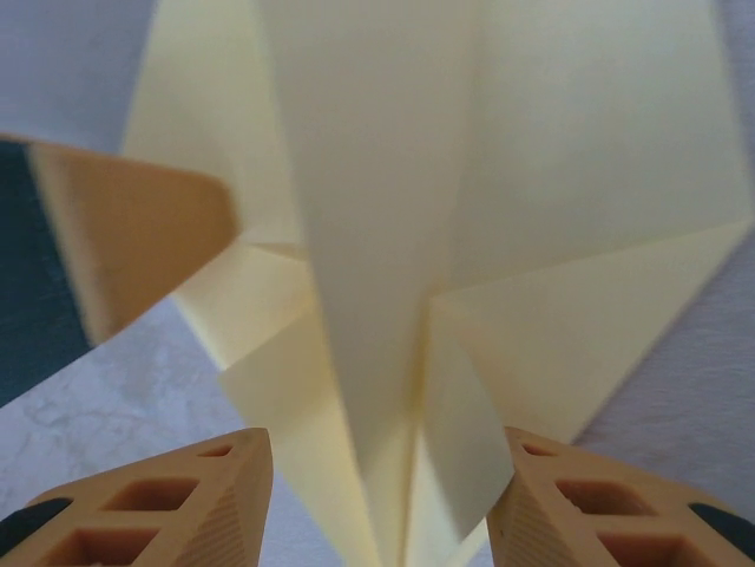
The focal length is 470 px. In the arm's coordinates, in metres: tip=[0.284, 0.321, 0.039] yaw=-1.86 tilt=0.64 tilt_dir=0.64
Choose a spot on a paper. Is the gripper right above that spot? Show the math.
Paper: at (488, 191)
Where the gripper would land: (419, 417)
Error right in the image: about 0.014 m
Error up in the image: about 0.052 m
Image right, in the arm's axes = (cos(yaw), sin(yaw)) = (cos(-1.86), sin(-1.86)) = (-0.285, -0.958)
Image up, in the arm's axes = (-sin(yaw), cos(yaw)) = (0.958, -0.285)
Move = error right * image right + error up * image up = 0.014 * (-0.285, -0.958) + 0.052 * (0.958, -0.285) = (0.046, -0.028) m
Target = tip + move = (0.284, 0.321) + (0.046, -0.028) = (0.330, 0.293) m
Length of the move = sqrt(0.046^2 + (-0.028)^2) = 0.054 m
Lined up (within 0.02 m)? 0.054 >= 0.02, so no
